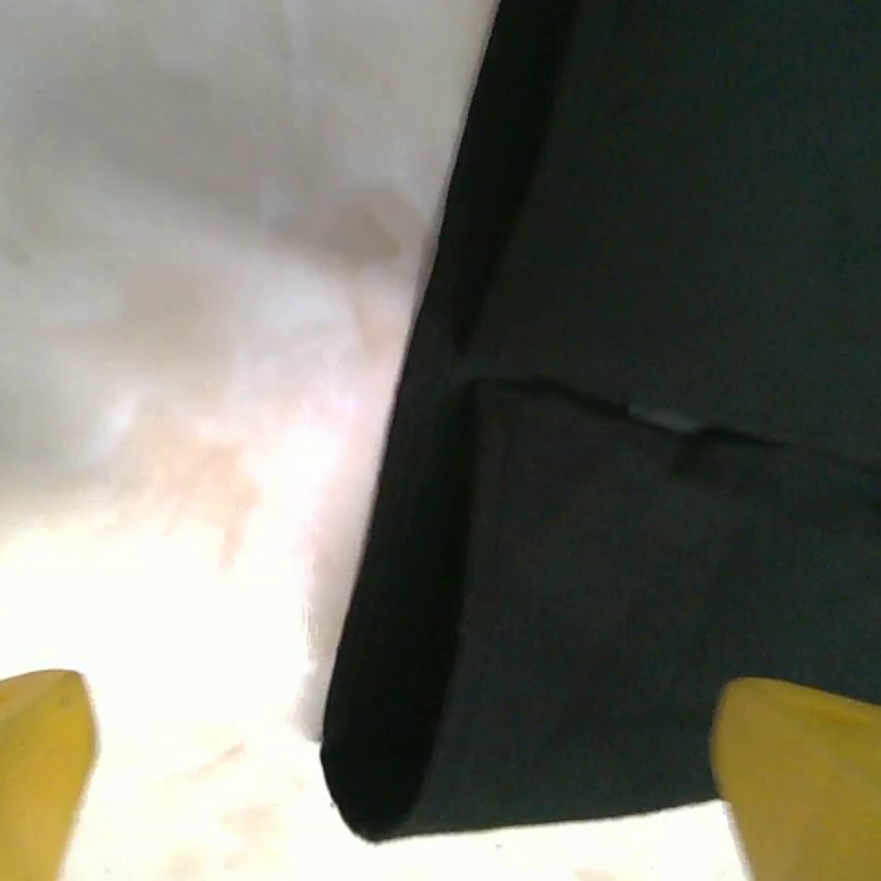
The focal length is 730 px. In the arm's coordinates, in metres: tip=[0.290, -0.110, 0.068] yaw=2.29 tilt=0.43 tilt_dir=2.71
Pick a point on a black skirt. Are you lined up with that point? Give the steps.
Black skirt: at (691, 463)
Going straight down, the gripper lands at: (297, 548)
Offset right in the picture ≈ 0.089 m
Offset up in the picture ≈ 0.010 m
Picture right, in the arm's axes = (cos(yaw), sin(yaw)) = (cos(2.29), sin(2.29)) = (-0.659, 0.752)
Picture up, in the arm's axes = (-sin(yaw), cos(yaw)) = (-0.752, -0.659)
Move = offset right · picture right + offset up · picture up = 0.089 · (-0.659, 0.752) + 0.010 · (-0.752, -0.659) = (-0.066, 0.060) m
New position = tip + move = (0.290, -0.110) + (-0.066, 0.060) = (0.224, -0.050) m
Distance to move = √((-0.066)² + 0.060²) = 0.089 m
Lined up (within 0.02 m)? 0.089 ≥ 0.02, so no
